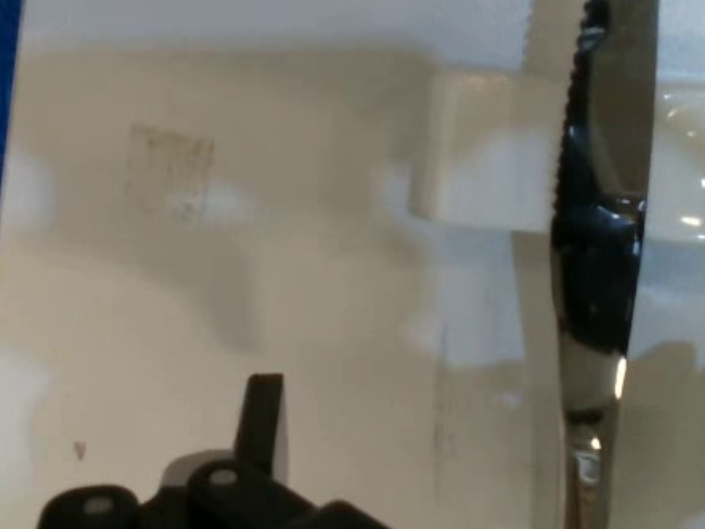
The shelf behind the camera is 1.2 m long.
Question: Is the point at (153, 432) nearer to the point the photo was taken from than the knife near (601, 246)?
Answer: no

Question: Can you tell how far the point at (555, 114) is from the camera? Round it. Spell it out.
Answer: eight inches

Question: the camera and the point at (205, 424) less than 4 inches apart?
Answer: no

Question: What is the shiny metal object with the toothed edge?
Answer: A table knife

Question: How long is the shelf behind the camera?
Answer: The shelf is 1.2 m long.

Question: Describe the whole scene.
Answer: A shiny metal knife with a serrated edge runs down the right side, over a pale surface with soft shadows and a few small marks. A pale, block-like shape sits just to the left of the knife. Black gripper parts show along the bottom, and a strip of blue is at the upper left edge.

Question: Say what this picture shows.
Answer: It shows a close view of a metal knife and a pale block-like shape on a light surface, with part of a black gripper at the bottom.

